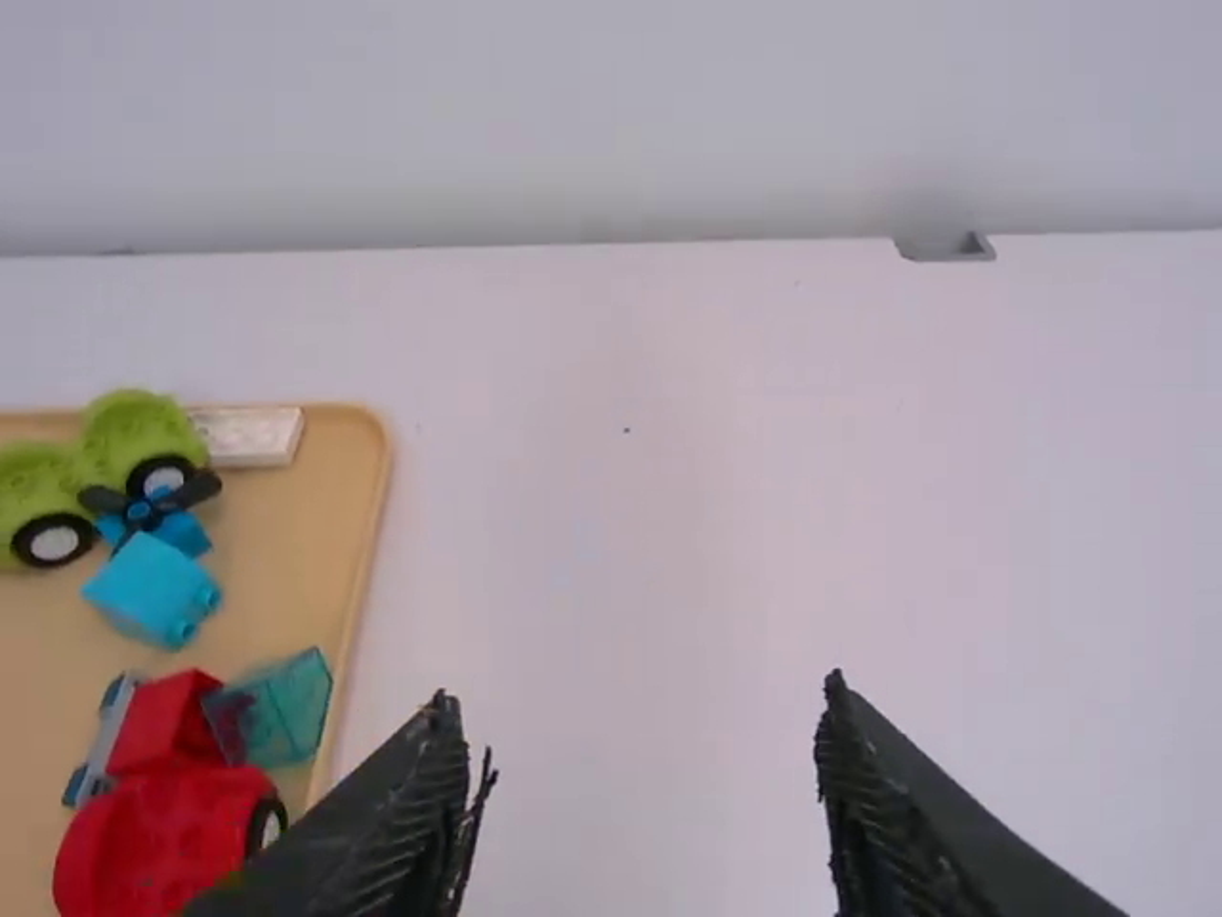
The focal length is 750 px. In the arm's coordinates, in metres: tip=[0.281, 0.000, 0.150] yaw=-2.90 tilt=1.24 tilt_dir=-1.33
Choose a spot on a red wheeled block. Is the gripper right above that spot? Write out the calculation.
Red wheeled block: pixel (163, 841)
Where the gripper would land: below the picture
Gap right in the picture ~ -0.145 m
Gap up in the picture ~ 0.037 m
Picture right, in the arm's axes = (cos(yaw), sin(yaw)) = (cos(-2.90), sin(-2.90)) = (-0.971, -0.239)
Picture up, in the arm's axes = (-sin(yaw), cos(yaw)) = (0.239, -0.971)
Move = gap right * picture right + gap up * picture up = -0.145 * (-0.971, -0.239) + 0.037 * (0.239, -0.971) = (0.150, -0.001) m
Target = tip + move = (0.281, 0.000) + (0.150, -0.001) = (0.431, -0.001) m
Distance to move = sqrt(0.150**2 + (-0.001)**2) = 0.150 m
Lined up (within 0.02 m)? 0.150 >= 0.02, so no
